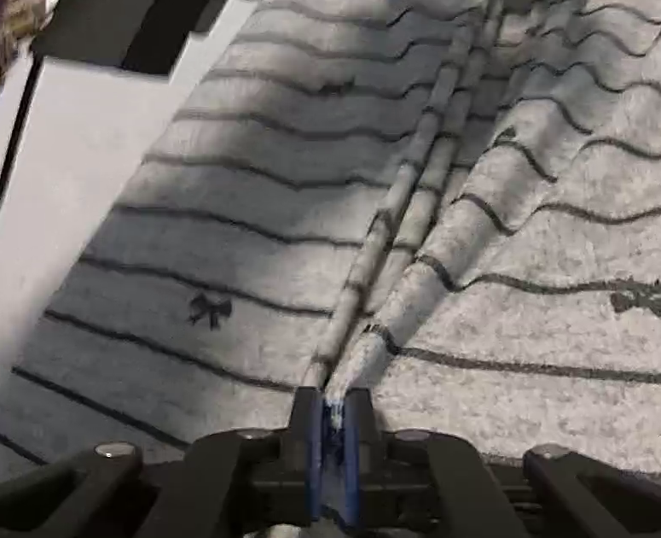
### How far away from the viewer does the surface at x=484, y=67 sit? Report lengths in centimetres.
24.9 cm.

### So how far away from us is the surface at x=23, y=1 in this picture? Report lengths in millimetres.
484 mm.

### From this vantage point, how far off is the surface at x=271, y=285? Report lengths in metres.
0.213 m.

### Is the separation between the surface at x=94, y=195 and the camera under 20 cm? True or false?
False.

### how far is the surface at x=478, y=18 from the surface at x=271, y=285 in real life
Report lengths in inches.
6.0 in.

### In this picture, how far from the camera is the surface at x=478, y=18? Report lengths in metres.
0.262 m.

